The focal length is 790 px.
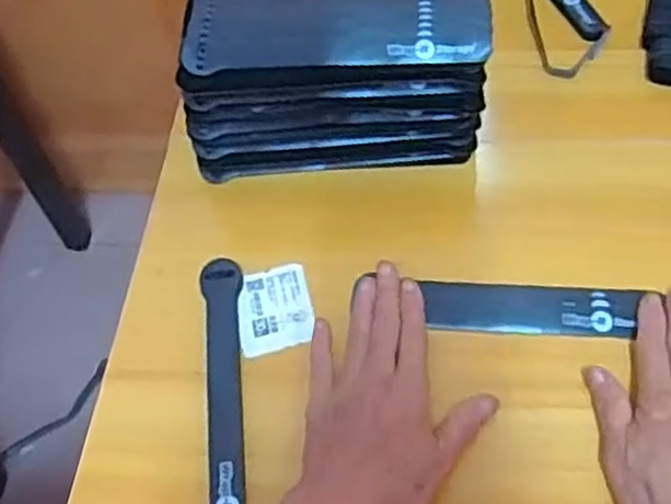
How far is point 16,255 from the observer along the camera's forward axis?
3.716ft

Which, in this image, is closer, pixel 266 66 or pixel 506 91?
pixel 266 66

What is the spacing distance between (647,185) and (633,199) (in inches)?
0.64

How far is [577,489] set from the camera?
469mm

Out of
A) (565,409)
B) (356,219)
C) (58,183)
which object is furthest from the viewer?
(58,183)

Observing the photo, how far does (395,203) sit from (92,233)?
0.73m

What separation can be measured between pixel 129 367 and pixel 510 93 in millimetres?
347

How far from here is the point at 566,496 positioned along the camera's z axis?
0.47m

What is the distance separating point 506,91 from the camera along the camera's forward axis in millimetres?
613

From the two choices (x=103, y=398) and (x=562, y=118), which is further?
(x=562, y=118)

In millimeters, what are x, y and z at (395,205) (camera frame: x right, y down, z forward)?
(45, -36, 585)

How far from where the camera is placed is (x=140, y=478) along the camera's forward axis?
50.7cm

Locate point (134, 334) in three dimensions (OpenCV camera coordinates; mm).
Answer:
(-130, 52, 528)

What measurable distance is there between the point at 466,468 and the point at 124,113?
33.36 inches

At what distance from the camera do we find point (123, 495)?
498mm

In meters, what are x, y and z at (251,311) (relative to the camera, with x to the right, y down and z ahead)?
(-0.055, 0.038, 0.533)

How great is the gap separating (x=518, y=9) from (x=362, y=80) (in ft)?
0.70

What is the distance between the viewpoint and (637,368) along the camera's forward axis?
47.4 centimetres

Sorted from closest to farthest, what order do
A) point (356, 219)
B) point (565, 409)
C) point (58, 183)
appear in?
1. point (565, 409)
2. point (356, 219)
3. point (58, 183)

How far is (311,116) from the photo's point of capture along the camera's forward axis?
0.55m

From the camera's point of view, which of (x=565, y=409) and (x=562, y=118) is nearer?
(x=565, y=409)

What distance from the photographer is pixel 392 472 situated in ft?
1.36

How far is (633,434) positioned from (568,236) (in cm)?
20.1
